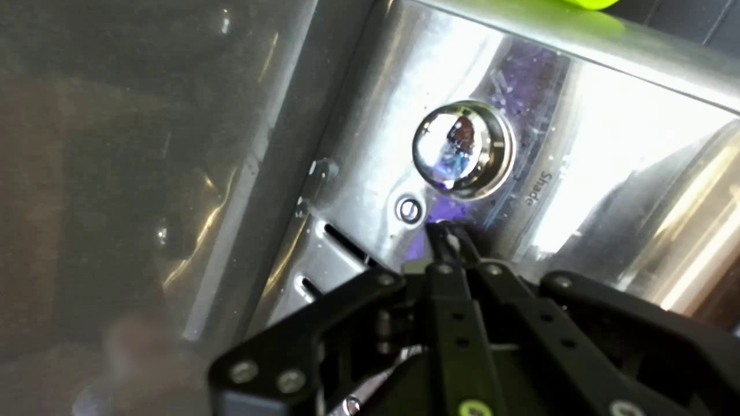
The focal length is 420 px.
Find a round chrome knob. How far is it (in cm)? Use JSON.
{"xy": [463, 139], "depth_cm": 16.1}
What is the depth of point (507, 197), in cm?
16.2
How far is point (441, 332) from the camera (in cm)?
9.2
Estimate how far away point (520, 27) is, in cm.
16.0
